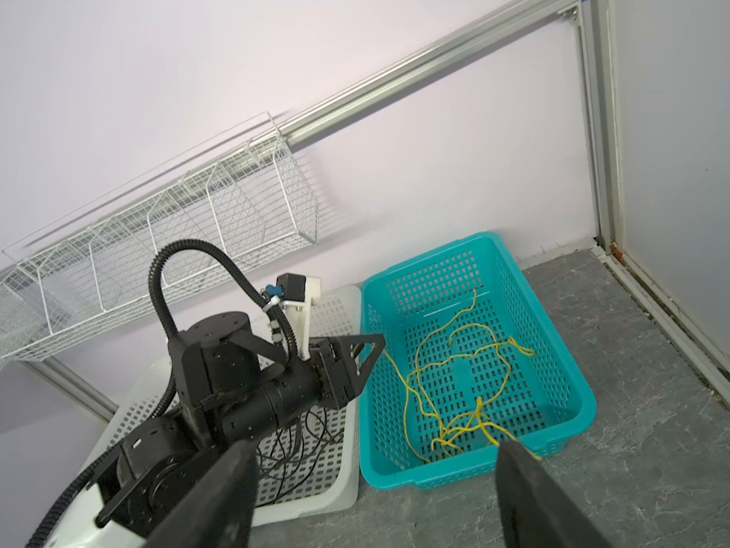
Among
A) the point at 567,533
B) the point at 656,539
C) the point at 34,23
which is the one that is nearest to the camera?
the point at 567,533

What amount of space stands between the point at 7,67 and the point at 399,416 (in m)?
0.729

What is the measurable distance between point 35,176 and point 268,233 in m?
0.382

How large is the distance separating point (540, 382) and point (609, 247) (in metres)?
0.318

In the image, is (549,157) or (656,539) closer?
(656,539)

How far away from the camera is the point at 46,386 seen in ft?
2.829

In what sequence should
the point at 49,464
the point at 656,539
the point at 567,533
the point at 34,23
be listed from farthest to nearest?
the point at 49,464, the point at 34,23, the point at 656,539, the point at 567,533

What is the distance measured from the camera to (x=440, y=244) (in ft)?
2.282

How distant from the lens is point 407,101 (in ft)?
1.801

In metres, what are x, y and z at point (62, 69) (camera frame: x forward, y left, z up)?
(0.520, 0.431, 0.274)

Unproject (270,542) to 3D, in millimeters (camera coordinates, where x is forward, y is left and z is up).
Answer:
(535, 130, -347)

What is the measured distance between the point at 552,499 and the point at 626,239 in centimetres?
70.7

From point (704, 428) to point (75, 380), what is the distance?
1167 millimetres

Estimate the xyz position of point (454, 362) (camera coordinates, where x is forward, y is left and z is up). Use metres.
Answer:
(0.597, -0.145, -0.132)

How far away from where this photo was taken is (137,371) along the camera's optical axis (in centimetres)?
90.0

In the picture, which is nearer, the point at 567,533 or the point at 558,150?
the point at 567,533

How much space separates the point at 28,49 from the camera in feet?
1.659

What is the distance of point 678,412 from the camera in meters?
0.420

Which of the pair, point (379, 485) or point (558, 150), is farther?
point (558, 150)

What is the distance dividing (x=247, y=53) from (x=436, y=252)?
0.415 meters

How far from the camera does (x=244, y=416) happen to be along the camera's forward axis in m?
0.336

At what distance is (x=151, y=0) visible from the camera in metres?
0.472

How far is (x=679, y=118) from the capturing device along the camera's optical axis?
0.396 m
